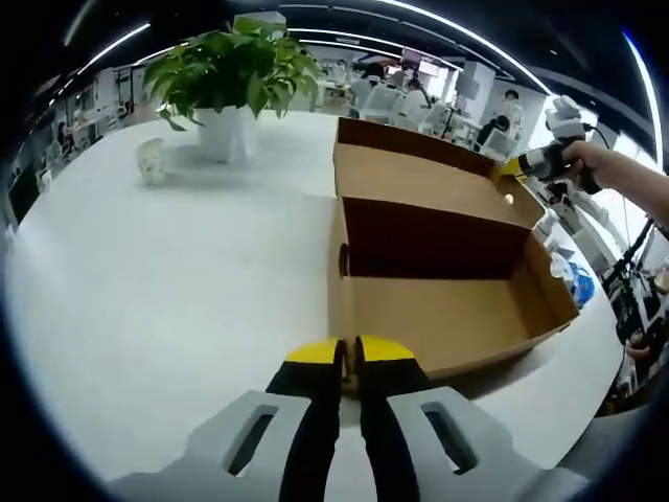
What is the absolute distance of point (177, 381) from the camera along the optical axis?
0.416 feet

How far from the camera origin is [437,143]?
0.989ft

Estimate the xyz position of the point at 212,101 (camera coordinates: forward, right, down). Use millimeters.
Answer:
(279, -230, -248)

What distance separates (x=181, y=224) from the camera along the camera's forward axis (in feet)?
0.85

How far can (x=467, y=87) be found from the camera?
2440 millimetres

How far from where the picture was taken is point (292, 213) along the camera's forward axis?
31.4 centimetres

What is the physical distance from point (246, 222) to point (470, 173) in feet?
1.22

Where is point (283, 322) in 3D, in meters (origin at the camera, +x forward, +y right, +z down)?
(0.197, -0.057, 0.075)

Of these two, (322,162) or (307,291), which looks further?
(322,162)

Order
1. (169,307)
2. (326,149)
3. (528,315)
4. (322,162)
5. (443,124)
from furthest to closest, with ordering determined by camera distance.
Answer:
1. (443,124)
2. (326,149)
3. (322,162)
4. (528,315)
5. (169,307)

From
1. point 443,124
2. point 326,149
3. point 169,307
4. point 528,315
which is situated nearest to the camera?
point 169,307

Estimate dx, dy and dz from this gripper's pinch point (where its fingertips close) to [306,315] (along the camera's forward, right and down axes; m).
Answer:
(0.083, -0.034, 0.020)

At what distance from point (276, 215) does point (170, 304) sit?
7.41 inches

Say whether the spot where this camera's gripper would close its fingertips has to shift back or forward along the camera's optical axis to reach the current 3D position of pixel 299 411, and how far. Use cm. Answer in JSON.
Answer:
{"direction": "back", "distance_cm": 7.1}

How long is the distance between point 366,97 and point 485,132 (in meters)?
1.73

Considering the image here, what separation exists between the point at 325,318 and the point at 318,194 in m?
0.22

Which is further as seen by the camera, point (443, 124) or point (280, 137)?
point (443, 124)

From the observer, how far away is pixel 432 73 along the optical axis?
7.802 ft

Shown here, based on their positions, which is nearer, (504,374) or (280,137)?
(504,374)

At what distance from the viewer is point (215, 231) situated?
0.26 m

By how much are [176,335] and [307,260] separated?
17.2 cm

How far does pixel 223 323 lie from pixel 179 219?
0.638ft

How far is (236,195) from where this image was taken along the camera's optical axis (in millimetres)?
327

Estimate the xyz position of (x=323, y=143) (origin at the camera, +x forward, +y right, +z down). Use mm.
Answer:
(545, -54, -264)

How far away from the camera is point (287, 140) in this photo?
1.747 ft

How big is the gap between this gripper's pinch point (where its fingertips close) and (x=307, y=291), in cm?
10.9

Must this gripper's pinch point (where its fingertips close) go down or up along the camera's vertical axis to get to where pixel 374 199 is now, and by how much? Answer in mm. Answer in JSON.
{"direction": "up", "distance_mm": 92}
